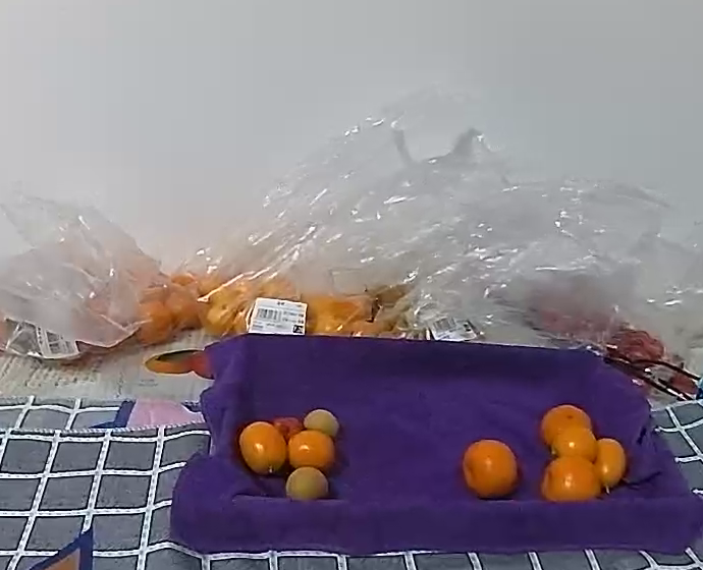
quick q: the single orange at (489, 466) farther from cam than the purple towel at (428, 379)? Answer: no
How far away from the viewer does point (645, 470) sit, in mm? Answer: It's 422 mm away.
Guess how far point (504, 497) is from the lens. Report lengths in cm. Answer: Its depth is about 40.5 cm.
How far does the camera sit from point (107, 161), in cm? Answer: About 60.7 cm from the camera.
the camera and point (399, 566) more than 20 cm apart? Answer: yes
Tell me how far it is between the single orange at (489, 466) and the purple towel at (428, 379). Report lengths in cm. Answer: Just about 14.7 cm.
